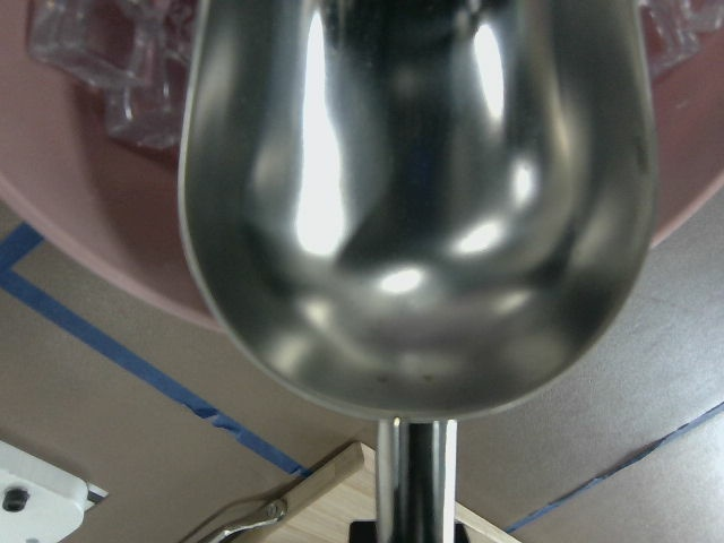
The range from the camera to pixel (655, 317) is 31.4 cm.
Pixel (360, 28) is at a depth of 11.2 cm.
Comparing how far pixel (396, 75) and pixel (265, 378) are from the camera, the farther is pixel (265, 378).
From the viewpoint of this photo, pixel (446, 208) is 11.6 cm away.
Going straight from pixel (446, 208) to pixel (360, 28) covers 4.3 cm.
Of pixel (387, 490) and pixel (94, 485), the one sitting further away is pixel (94, 485).
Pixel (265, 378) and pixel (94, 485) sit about 11.6 cm from each other.
